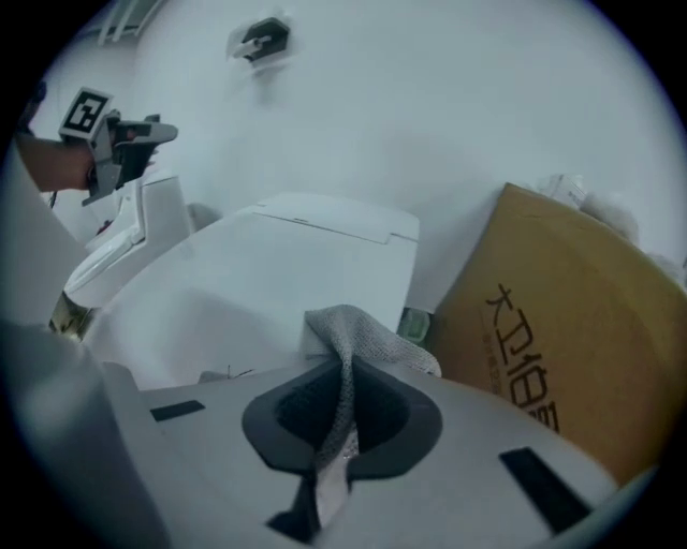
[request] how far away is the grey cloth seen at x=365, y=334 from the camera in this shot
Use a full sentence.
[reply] The picture puts the grey cloth seen at x=365, y=334 at a depth of 0.110 m.
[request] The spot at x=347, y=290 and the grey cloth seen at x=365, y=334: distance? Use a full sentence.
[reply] The segment joining the spot at x=347, y=290 and the grey cloth seen at x=365, y=334 has a length of 0.071 m.
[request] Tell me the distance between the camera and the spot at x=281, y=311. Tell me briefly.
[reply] The spot at x=281, y=311 sits 0.151 m from the camera.
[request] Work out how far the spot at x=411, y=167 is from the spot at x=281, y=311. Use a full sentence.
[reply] The distance from the spot at x=411, y=167 to the spot at x=281, y=311 is 0.497 m.
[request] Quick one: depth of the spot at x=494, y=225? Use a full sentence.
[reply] Looking through the camera, the spot at x=494, y=225 is about 0.360 m away.
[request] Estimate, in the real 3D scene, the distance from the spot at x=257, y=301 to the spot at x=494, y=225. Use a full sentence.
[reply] A straight line from the spot at x=257, y=301 to the spot at x=494, y=225 would be 0.584 m long.
